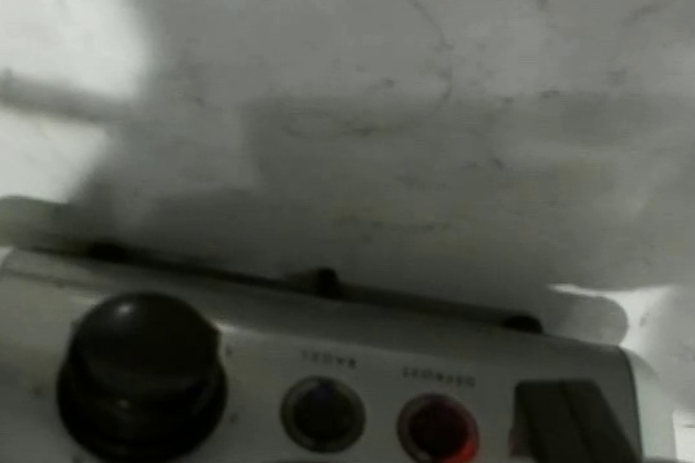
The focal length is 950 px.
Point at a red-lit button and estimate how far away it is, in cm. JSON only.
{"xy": [439, 432], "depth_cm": 18.9}
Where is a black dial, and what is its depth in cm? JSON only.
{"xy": [143, 374], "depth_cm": 15.9}
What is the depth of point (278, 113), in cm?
18.7
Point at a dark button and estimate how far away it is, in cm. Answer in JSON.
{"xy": [321, 413], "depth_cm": 18.4}
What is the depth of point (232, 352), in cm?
18.6
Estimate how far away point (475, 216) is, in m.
0.209
